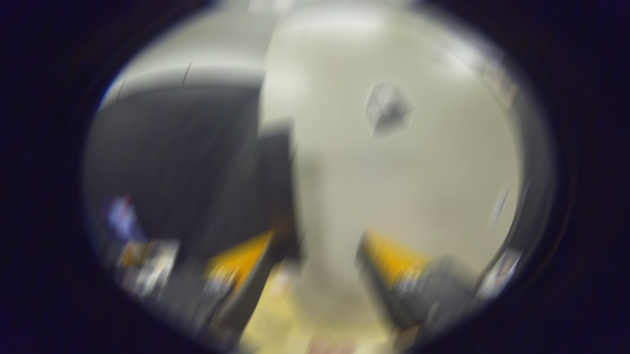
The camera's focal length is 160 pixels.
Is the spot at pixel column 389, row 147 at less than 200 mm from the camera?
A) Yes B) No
A
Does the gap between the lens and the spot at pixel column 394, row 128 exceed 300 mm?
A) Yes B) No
B
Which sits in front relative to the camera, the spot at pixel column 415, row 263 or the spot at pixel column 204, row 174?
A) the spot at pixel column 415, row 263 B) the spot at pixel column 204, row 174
A
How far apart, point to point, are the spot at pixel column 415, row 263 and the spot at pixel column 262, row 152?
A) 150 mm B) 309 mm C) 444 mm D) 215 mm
A
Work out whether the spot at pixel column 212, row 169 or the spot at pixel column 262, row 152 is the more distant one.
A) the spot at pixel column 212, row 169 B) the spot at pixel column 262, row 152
A
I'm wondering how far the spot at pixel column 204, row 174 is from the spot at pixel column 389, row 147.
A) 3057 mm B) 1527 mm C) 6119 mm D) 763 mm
D
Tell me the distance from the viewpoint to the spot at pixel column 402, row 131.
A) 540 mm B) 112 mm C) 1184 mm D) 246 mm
B
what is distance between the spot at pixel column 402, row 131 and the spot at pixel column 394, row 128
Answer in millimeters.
7 mm
